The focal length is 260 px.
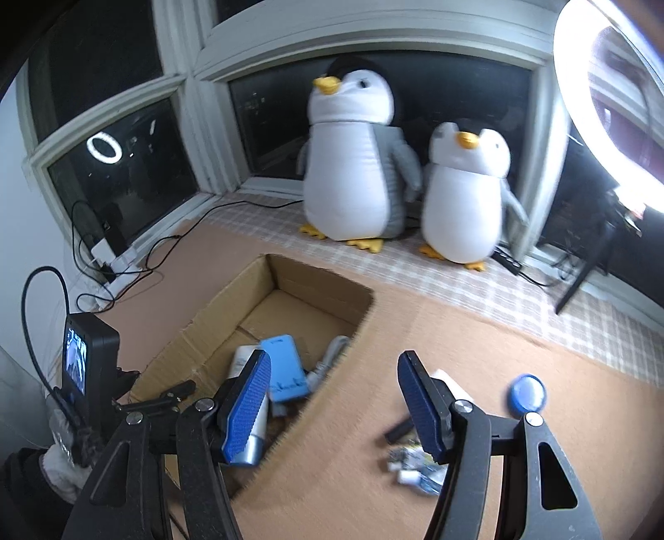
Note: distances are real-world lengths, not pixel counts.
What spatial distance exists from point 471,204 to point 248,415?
1.064 ft

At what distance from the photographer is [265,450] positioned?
208mm

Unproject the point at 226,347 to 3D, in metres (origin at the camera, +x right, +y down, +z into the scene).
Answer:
(-0.135, 0.073, 0.299)

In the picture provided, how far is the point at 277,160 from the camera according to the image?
0.567m

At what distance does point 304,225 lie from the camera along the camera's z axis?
45.7 cm

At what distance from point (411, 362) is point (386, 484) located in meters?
0.170

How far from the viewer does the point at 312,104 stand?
0.301 meters

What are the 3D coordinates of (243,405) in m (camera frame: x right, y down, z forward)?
(-0.031, 0.041, 0.079)

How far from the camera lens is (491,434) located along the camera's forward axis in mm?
56

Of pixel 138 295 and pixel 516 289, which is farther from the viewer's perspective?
pixel 138 295

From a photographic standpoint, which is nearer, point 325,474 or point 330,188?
point 325,474

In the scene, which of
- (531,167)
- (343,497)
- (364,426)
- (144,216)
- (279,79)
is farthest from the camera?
(144,216)

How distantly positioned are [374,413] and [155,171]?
69.1cm

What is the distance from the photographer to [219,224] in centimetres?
52.4

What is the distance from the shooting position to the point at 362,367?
268 mm

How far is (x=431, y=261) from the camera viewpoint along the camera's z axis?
37.0cm

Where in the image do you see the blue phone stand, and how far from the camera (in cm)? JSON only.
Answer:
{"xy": [286, 368], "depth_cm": 24.7}

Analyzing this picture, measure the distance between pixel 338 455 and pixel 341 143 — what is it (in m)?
0.368

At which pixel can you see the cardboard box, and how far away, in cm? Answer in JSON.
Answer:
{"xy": [233, 316], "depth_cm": 30.7}

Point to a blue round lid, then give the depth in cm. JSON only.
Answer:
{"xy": [528, 393], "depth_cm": 19.9}
